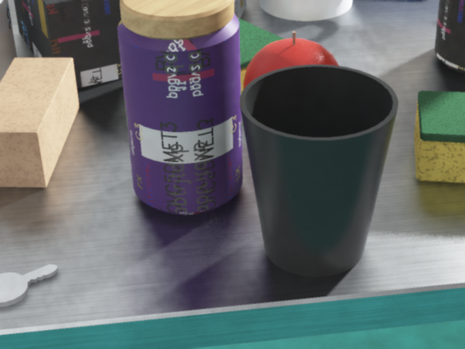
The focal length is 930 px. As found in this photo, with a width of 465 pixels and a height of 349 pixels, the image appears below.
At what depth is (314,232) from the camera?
0.537 meters

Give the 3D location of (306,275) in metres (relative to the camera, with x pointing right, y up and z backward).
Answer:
(0.045, -0.061, -0.561)

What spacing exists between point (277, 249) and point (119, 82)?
0.280m

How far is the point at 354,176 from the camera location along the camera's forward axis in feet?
1.687

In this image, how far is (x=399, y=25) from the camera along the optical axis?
861 millimetres

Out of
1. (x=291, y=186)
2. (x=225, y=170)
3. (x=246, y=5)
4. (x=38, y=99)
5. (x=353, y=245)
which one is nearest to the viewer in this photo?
(x=291, y=186)

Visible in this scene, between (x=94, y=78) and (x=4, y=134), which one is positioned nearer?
(x=4, y=134)

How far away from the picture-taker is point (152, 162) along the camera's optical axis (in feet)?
1.951

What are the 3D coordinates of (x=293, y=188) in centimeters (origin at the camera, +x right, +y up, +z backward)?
(3.4, -0.8, -51.9)

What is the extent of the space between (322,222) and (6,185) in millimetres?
241

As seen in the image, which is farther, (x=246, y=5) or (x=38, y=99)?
(x=246, y=5)

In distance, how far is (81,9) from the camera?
0.739m

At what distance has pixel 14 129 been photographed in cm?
62.9

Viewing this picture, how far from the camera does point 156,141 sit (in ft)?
1.916

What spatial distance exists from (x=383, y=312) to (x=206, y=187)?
0.138 metres

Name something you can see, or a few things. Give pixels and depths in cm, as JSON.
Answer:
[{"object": "cup", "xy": [317, 174], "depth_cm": 50.8}]

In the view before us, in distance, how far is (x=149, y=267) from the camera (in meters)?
0.572

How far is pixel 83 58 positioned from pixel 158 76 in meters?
0.221
